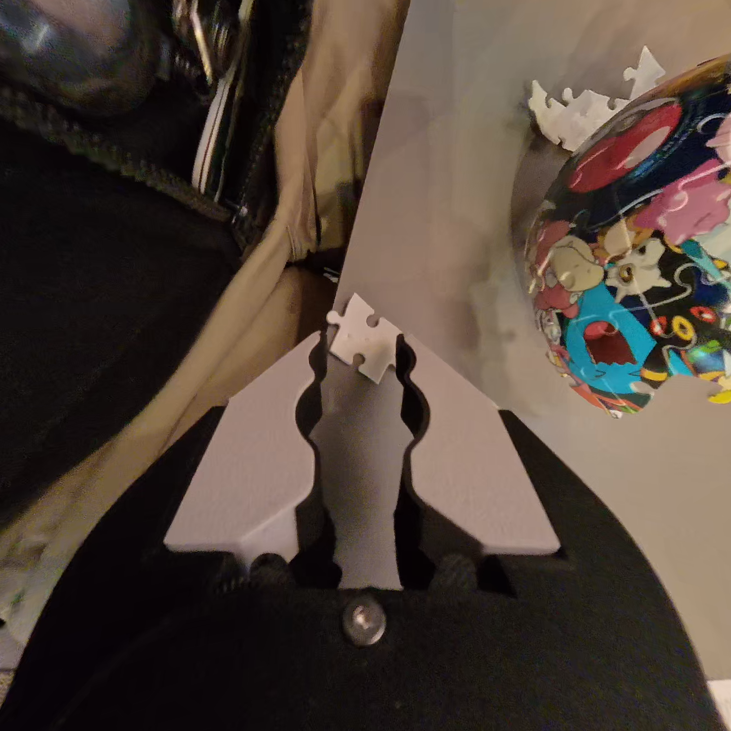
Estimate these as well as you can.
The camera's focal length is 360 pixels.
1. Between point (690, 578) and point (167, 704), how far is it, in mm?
229
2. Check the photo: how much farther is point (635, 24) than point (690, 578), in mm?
48
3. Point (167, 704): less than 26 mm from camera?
no
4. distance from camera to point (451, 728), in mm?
40
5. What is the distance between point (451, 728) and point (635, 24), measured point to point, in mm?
337
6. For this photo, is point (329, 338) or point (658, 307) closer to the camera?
point (658, 307)
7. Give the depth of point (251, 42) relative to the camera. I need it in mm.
106
